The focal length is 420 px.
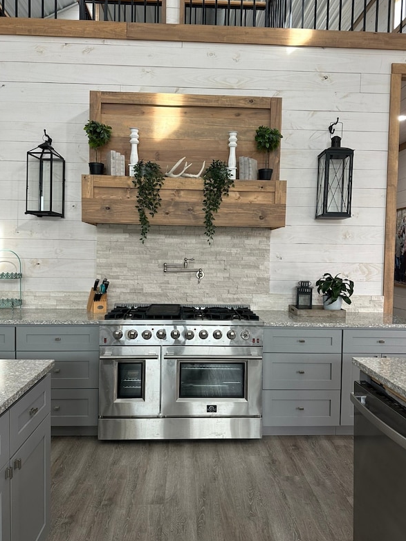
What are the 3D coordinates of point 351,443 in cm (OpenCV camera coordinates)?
(119, 138, 337)

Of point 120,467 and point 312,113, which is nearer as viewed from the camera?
point 120,467

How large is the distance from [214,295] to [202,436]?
1.28 m

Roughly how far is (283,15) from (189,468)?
472 cm

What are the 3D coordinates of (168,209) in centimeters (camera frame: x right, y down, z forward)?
(-29, -50, 353)

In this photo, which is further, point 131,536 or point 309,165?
point 309,165

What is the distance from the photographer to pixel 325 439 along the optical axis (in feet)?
11.2

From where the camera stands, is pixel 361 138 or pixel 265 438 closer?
pixel 265 438

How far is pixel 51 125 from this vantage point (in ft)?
12.8

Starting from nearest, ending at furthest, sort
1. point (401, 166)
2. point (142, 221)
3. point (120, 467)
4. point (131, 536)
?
point (131, 536) → point (120, 467) → point (142, 221) → point (401, 166)

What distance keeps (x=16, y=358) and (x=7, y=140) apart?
199cm

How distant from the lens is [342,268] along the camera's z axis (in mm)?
4056

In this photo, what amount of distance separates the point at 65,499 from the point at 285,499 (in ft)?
4.36

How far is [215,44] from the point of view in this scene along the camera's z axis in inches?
156

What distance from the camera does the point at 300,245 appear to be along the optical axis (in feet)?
13.2

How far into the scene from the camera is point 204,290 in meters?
3.98

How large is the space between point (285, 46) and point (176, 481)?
380 cm

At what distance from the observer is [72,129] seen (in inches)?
154

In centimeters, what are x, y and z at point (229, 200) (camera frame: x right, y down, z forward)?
(22, -59, 356)

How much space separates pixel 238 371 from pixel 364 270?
1.68 meters

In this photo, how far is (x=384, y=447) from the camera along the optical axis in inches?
68.2

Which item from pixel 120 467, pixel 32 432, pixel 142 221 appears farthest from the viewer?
pixel 142 221

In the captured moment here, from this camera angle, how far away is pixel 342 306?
403 cm
